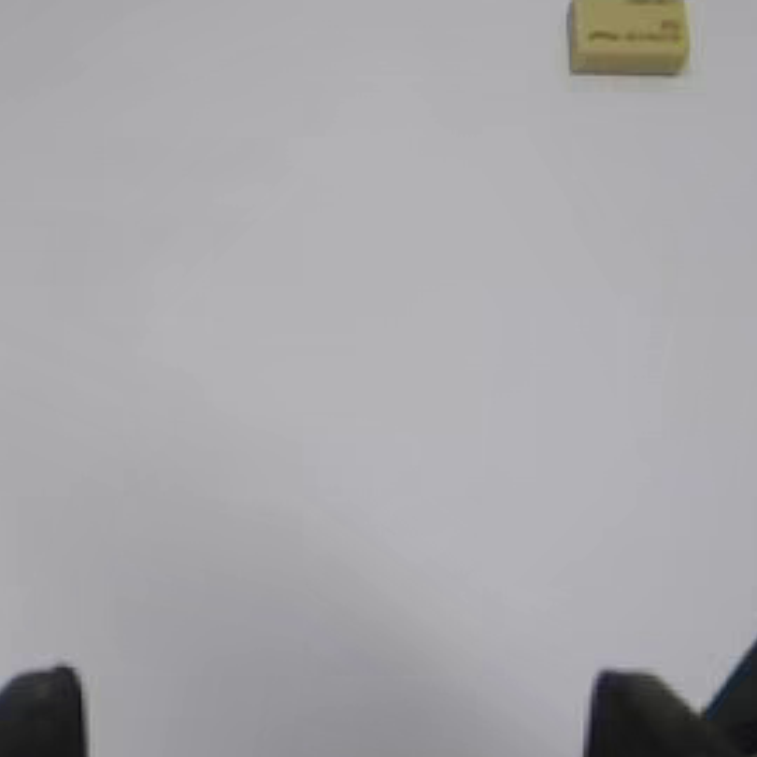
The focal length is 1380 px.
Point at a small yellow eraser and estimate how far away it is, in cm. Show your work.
Location: (629, 29)
Edges: (567, 35), (688, 35)
Apparent span = 688 − 567 = 121 px
Physical span ≈ 3.3 cm
Depth = focal length × physical span / apparent span = 1380 × 3.3 / 121 = 37.6 cm
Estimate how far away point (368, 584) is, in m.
0.336
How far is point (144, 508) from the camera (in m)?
0.340
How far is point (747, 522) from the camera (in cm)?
34.6
